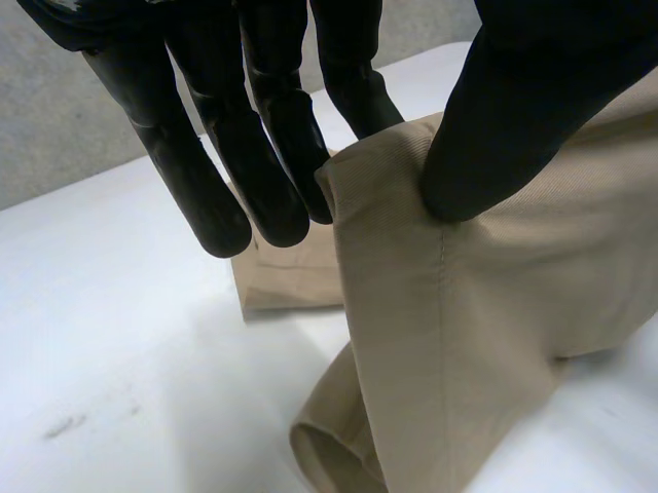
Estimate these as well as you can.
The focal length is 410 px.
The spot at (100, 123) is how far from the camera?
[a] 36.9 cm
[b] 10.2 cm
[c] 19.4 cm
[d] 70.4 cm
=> [d]
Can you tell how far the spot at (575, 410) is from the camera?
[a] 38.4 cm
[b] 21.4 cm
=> [b]
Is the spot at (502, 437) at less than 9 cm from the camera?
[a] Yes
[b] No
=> [b]
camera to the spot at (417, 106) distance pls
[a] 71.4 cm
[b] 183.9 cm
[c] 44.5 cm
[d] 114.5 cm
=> [a]
